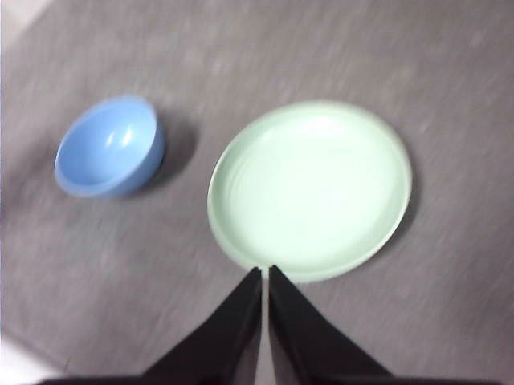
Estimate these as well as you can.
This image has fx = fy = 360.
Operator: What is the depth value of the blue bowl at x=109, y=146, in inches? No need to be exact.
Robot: Around 19 in
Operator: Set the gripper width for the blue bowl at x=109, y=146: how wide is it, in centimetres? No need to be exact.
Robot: Around 13 cm
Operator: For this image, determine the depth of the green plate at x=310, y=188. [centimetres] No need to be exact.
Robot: Around 38 cm
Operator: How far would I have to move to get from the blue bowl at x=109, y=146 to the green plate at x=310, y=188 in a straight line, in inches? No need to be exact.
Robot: Around 11 in
